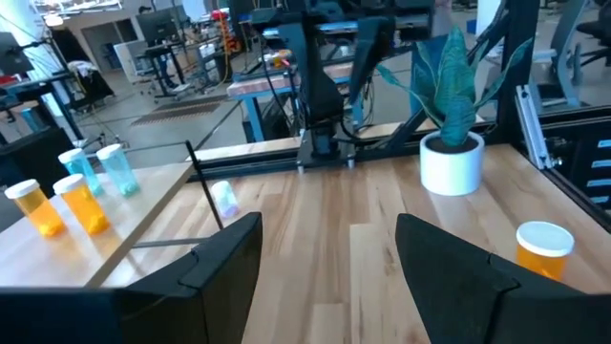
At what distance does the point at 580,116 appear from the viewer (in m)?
0.60

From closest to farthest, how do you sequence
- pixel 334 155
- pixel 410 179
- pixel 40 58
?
pixel 410 179, pixel 334 155, pixel 40 58

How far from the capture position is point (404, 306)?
349 mm

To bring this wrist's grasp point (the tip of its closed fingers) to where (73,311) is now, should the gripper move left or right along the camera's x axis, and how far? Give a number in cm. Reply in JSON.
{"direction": "left", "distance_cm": 3.6}

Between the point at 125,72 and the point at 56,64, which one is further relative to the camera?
the point at 125,72

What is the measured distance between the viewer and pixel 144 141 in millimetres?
3479

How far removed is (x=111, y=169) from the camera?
1.244ft

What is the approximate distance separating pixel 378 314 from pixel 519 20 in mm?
503

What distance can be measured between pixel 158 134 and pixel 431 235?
4.02 m

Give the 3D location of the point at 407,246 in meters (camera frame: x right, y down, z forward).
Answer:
(0.031, 0.023, 0.097)

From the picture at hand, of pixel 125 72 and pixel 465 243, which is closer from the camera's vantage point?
pixel 465 243

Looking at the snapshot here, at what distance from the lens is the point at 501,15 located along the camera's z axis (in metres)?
0.50

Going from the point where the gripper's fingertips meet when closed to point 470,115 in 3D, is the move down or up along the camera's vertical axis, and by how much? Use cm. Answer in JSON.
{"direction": "up", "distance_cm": 10.4}

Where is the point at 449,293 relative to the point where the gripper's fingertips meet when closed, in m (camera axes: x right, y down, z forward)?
(0.024, 0.010, -0.034)

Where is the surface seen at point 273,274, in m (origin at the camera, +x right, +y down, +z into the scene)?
(-0.048, 0.139, 0.431)

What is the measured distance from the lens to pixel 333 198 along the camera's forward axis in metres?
0.57

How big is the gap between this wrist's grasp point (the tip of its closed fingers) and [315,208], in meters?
0.44

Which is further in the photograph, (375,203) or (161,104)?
(161,104)

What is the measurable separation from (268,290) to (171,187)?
0.604 feet

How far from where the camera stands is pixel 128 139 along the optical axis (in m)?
3.67

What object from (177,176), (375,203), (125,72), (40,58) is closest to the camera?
(177,176)

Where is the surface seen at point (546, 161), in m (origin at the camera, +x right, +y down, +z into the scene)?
(0.404, -0.023, 0.518)

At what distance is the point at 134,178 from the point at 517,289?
0.44 meters

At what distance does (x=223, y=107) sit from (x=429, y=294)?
432.1cm

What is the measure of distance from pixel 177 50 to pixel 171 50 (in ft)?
0.36

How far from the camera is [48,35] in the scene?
3737 millimetres

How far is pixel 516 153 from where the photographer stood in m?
0.58
